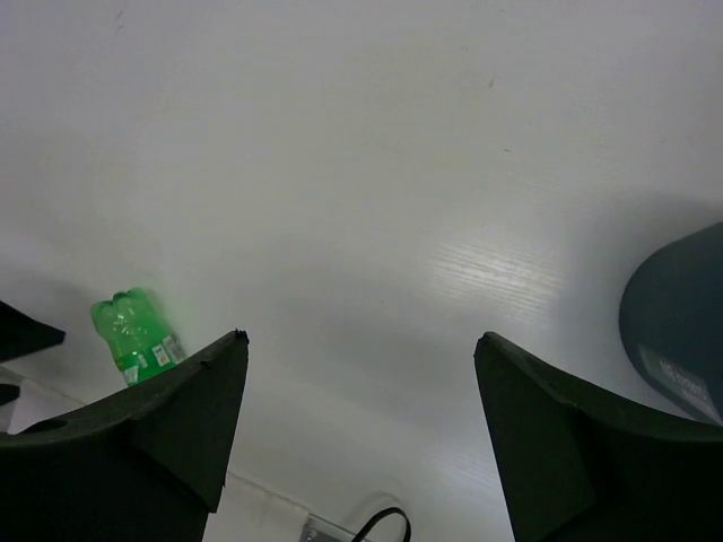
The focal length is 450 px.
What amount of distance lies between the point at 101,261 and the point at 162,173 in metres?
0.136

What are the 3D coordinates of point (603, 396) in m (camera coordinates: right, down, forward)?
(0.047, 0.024, 0.089)

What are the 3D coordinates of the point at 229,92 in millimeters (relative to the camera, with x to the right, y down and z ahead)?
(-162, -214, 512)

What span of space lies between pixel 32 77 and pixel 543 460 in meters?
0.754

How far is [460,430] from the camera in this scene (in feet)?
1.425

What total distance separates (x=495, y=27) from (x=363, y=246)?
0.257 meters

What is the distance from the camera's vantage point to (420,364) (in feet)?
1.464

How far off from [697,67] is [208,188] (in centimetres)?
50.4

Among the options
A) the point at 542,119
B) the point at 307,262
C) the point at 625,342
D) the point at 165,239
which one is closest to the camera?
the point at 625,342

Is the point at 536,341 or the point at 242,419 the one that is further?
the point at 242,419

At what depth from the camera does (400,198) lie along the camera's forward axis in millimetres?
458

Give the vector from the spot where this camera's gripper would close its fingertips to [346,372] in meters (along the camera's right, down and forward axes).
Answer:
(-0.022, 0.078, 0.316)

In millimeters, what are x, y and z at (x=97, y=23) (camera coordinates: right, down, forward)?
(-348, -325, 563)

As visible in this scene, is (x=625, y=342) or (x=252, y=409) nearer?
(x=625, y=342)

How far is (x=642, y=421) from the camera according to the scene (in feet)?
0.241

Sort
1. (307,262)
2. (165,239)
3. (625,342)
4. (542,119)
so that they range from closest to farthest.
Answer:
(625,342)
(542,119)
(307,262)
(165,239)

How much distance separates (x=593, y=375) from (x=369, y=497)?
251 millimetres

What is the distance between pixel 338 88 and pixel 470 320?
11.14 inches

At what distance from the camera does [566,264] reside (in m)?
0.417

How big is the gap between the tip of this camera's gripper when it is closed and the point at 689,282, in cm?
24.1

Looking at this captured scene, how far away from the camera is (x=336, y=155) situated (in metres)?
0.477

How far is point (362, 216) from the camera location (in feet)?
1.532

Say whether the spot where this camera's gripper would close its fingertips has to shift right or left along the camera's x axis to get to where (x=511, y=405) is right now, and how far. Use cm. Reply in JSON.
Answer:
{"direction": "right", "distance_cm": 3.9}

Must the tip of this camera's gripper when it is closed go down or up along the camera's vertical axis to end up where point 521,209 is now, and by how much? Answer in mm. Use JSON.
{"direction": "up", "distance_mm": 86}

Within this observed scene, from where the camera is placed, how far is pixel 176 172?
0.524 m

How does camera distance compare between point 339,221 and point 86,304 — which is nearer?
point 339,221

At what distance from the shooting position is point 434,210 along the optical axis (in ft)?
1.473
